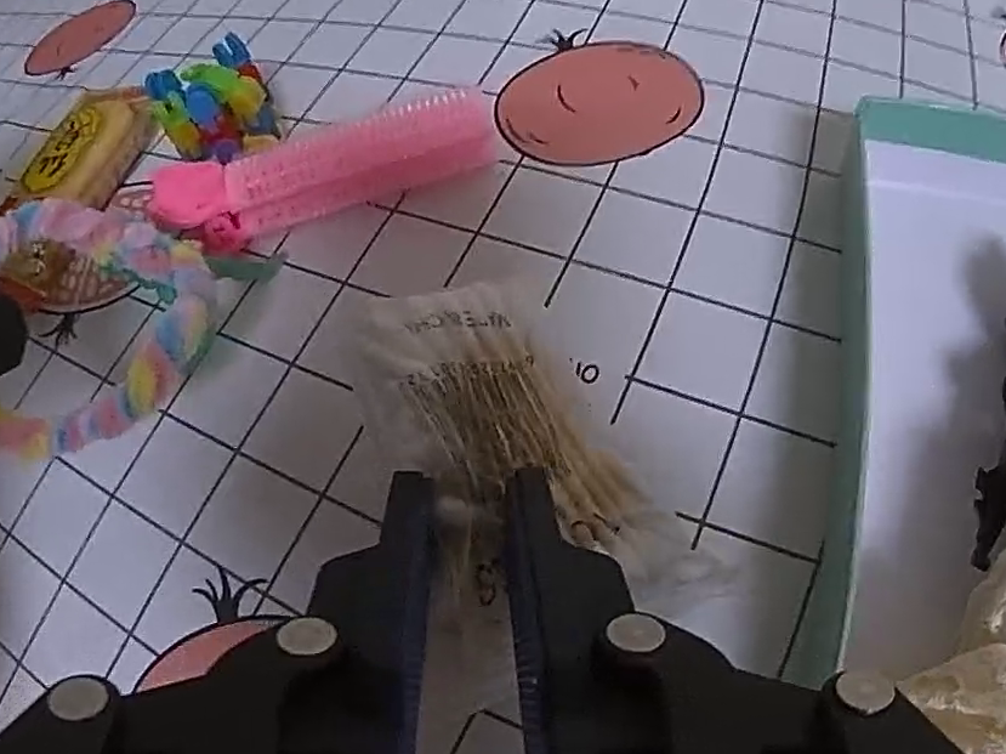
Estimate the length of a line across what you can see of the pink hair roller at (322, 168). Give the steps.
Physical size ~ 2.5 cm
Opposite edges: (314, 133), (334, 213)
Size in the image = sqrt((334 - 314)**2 + (213 - 133)**2) = 82 px
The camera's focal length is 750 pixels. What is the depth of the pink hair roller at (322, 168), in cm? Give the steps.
Distance = focal length * physical size / size in the image = 750 * 2.5 / 82 = 22.9 cm
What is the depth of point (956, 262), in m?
0.178
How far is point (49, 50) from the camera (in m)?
0.360
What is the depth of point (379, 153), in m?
0.218
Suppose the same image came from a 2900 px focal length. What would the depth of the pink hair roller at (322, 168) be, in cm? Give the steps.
Distance = focal length * physical size / size in the image = 2900 * 2.5 / 82 = 88.4 cm
